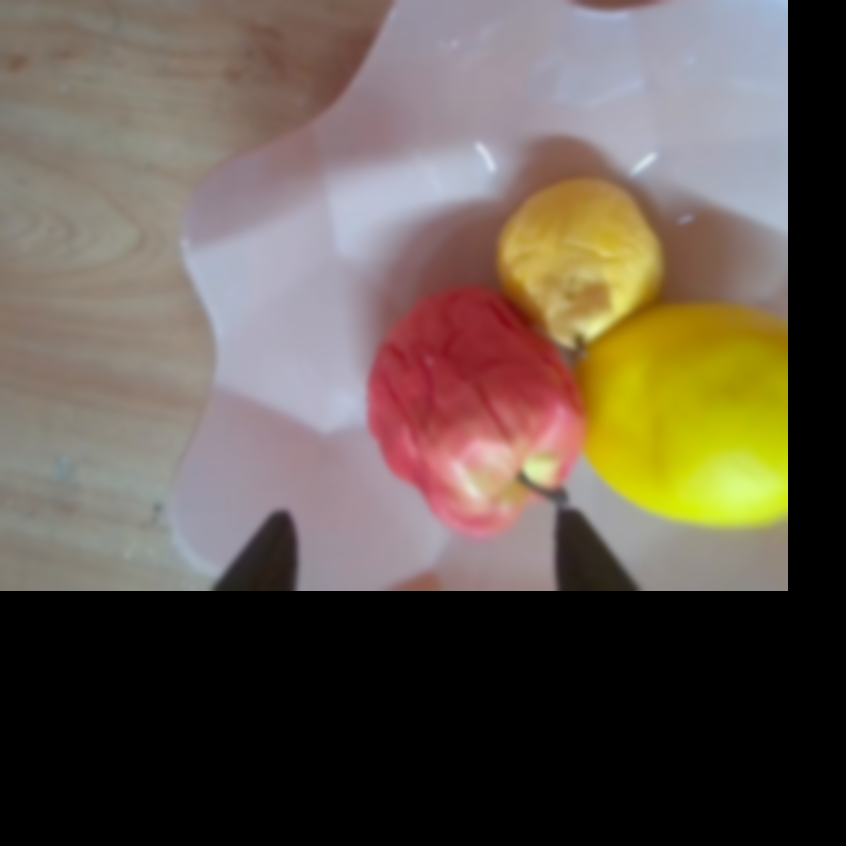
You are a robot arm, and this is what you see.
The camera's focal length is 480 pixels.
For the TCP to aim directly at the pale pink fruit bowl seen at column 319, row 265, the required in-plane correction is 3.7 cm left and 0.6 cm up.
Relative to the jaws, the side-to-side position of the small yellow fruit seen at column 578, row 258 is 5.2 cm right.
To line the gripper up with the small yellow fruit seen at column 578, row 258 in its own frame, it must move 1.9 cm up.
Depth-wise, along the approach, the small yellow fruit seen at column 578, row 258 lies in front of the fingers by 7.8 cm.
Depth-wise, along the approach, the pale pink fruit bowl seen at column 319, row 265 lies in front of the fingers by 9.8 cm.
